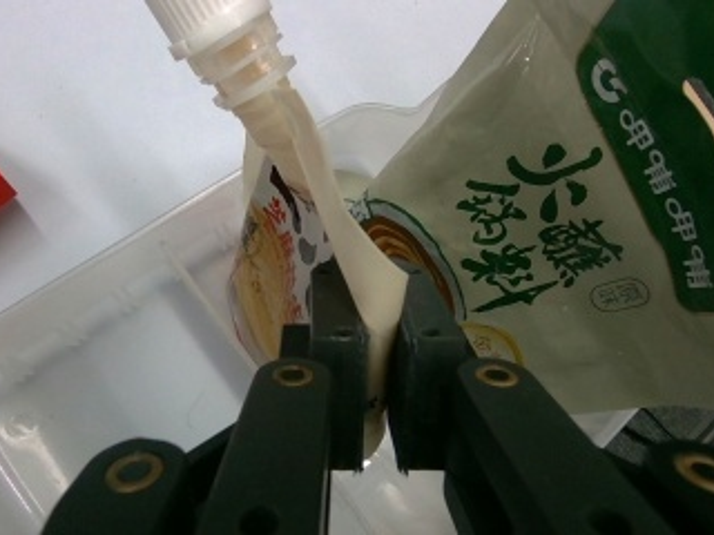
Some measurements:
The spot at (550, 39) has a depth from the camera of 5.4 inches.
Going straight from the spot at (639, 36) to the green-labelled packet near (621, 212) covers 1.8 inches.
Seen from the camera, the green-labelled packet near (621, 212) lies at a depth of 5.4 inches.
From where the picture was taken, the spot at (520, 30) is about 5.6 inches away.
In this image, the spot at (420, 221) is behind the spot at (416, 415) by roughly 4.0 inches.
